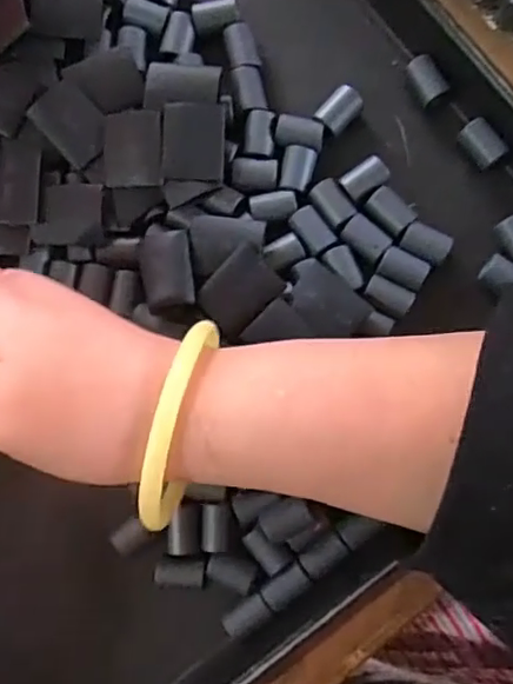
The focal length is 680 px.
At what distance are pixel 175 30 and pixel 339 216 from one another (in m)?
0.11

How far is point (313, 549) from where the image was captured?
0.28 metres

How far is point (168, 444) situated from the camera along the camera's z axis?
20.2cm

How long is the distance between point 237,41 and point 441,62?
91 mm

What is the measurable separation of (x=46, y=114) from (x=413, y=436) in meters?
0.20

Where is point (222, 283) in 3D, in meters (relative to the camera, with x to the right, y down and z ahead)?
(-0.014, -0.024, 0.280)

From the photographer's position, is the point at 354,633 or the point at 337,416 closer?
the point at 337,416

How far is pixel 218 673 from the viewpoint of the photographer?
0.914 ft

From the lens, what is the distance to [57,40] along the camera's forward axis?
0.980ft

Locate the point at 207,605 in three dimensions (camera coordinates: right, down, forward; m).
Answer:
(-0.020, 0.110, 0.284)

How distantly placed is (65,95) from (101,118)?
18mm

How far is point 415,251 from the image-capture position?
284mm

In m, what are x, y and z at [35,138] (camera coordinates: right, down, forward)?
(-0.095, -0.087, 0.296)

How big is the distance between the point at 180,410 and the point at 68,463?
0.121 ft

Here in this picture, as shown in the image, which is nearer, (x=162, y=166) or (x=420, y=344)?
(x=420, y=344)

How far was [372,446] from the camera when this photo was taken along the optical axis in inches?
8.04

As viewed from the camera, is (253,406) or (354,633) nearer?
(253,406)

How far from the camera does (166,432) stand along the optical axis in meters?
0.20

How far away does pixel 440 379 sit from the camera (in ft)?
0.68

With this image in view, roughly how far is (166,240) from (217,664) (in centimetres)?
17.7

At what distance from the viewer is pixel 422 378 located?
0.21 metres
